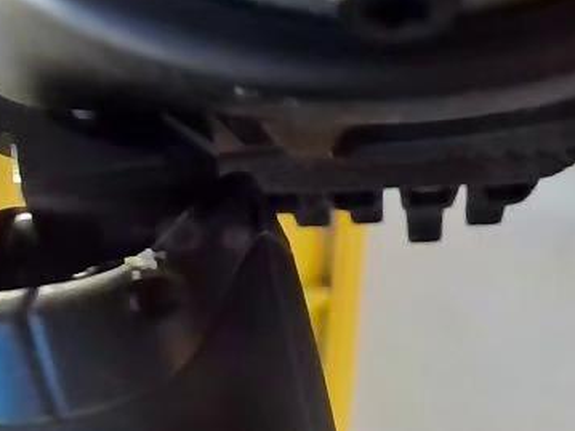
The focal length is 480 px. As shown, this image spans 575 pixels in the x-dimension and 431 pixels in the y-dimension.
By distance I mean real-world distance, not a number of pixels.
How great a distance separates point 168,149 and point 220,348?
0.025 meters

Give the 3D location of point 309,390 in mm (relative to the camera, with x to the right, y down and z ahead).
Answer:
(3, 26, 71)

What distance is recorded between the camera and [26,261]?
65mm

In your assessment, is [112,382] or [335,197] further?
[335,197]

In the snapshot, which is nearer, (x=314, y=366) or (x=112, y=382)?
(x=112, y=382)

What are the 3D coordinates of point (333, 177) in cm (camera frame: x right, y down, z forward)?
(0.8, -0.7, 8.3)

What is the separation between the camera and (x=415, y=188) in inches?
3.53

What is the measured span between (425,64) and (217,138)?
2.9cm

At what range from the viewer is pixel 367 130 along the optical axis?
0.239ft

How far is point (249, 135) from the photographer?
2.73 inches

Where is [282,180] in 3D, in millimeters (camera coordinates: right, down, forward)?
(-1, -6, 81)

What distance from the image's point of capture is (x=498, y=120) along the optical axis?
0.069 m

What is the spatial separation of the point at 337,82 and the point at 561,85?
2.8 centimetres

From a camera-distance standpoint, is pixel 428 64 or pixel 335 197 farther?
pixel 335 197

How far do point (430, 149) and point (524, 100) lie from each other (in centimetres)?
1.7

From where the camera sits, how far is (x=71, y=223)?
6.5 cm

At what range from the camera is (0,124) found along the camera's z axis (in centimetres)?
6.6

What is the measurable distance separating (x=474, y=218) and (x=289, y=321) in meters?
0.073

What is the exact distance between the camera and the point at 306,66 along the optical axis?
6.0cm

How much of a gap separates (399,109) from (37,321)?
0.048m

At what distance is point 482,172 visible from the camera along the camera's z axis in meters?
0.078
